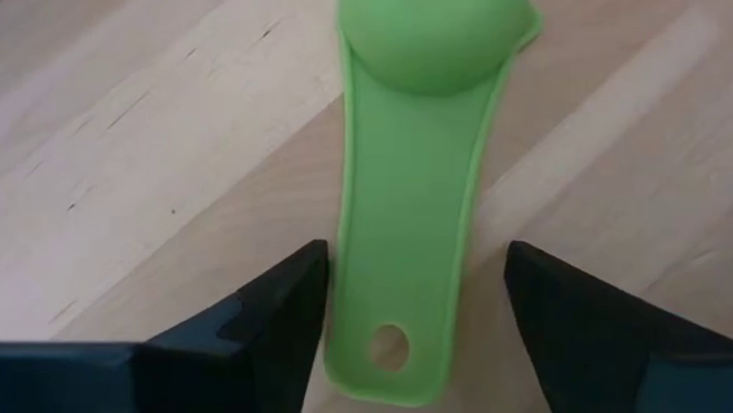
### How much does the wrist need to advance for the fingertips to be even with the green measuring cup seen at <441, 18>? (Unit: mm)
10 millimetres

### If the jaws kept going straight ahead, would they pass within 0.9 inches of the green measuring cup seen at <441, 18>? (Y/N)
N

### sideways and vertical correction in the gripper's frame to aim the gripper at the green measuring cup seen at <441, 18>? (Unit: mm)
5 millimetres to the right, 58 millimetres up

